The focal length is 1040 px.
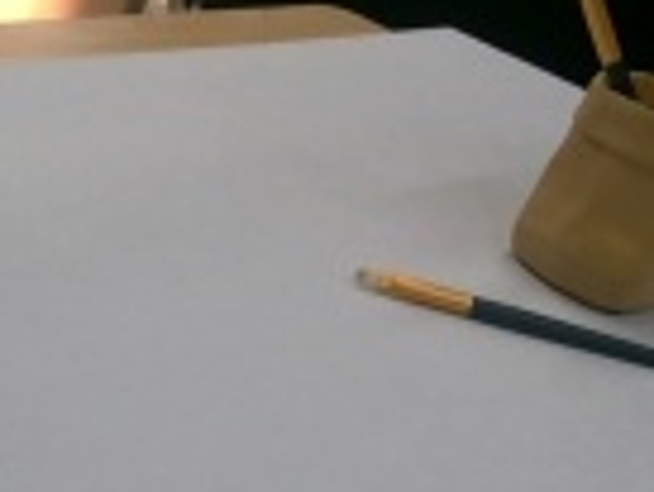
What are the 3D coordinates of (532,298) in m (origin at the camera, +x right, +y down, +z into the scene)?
(0.078, 0.021, 0.426)

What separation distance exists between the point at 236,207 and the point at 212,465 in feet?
0.53

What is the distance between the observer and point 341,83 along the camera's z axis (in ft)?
1.95

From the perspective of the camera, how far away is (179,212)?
1.319ft

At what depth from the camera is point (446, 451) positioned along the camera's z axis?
1.040 ft

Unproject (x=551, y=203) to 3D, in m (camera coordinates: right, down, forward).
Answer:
(0.087, -0.016, 0.436)

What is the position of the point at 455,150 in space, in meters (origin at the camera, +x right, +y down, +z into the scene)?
(0.063, -0.048, 0.551)

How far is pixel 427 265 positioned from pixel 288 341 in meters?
0.10

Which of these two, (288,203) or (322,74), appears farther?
(322,74)

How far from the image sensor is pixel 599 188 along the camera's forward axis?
422mm

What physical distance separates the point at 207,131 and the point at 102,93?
2.16 inches

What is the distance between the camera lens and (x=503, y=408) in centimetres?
34.8

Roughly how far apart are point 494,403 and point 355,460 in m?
0.07

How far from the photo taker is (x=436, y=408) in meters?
0.34

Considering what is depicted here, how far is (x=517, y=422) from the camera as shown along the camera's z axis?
34.3 centimetres

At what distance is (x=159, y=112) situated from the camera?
1.590 ft

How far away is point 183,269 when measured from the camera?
36.4 centimetres

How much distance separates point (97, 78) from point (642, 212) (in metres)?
0.25

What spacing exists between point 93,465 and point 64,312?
0.07 m
